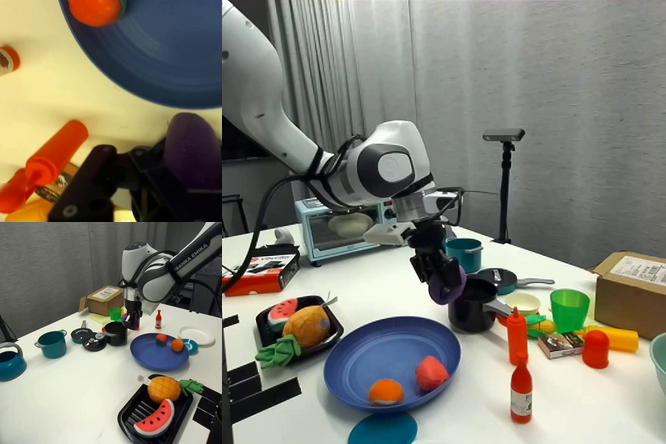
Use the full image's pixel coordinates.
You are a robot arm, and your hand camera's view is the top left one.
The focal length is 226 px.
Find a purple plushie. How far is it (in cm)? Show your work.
Position in the image: (192, 144)
Endpoints: (164, 150), (220, 151)
Size in the image = √((220 - 164)² + (151 - 150)²) = 56 px
Physical size ≈ 3.1 cm
Distance = focal length × physical size / size in the image = 226 × 3.1 / 56 = 12.5 cm
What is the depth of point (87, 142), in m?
0.314
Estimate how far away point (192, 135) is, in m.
0.133
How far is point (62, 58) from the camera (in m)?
0.271
